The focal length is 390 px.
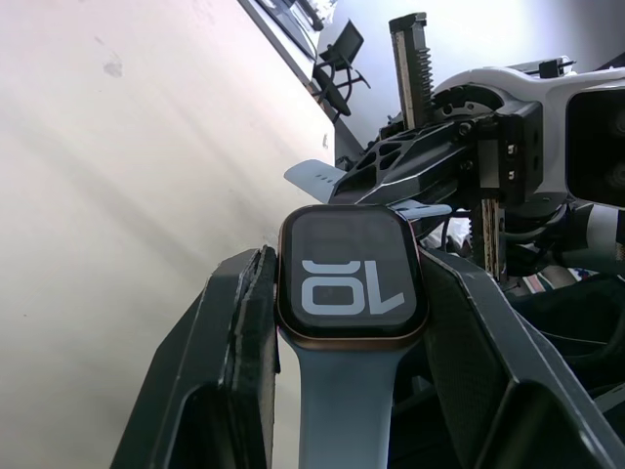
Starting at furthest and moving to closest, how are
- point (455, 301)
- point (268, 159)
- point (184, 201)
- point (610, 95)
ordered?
1. point (268, 159)
2. point (184, 201)
3. point (610, 95)
4. point (455, 301)

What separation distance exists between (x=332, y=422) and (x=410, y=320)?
0.108ft

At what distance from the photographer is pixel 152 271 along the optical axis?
0.196m

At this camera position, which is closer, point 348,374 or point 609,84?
point 348,374

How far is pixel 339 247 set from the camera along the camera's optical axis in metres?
0.096

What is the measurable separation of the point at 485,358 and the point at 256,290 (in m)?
0.043

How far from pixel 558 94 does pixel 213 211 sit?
0.682 ft

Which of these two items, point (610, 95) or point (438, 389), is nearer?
point (438, 389)

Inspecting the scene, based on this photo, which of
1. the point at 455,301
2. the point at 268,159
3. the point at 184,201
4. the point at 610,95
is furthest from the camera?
the point at 268,159

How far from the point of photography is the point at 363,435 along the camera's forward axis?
9.3cm

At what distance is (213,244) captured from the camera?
248 mm

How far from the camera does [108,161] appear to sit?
211 millimetres

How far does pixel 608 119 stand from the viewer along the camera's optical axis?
0.139 metres

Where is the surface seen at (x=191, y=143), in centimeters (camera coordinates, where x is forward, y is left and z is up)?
(29.2, 9.2, 6.9)

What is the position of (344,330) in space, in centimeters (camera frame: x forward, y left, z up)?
(8.1, -0.7, -2.0)

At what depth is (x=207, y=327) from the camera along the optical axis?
2.52 inches

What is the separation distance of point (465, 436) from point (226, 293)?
51mm

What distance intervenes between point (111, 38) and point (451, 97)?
25.0 centimetres

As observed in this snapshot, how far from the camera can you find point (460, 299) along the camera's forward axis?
0.235 ft

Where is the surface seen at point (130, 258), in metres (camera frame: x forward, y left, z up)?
(0.189, 0.090, -0.012)

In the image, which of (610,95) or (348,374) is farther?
(610,95)

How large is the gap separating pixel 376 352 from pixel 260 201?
268 millimetres

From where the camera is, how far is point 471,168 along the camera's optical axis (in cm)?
15.5
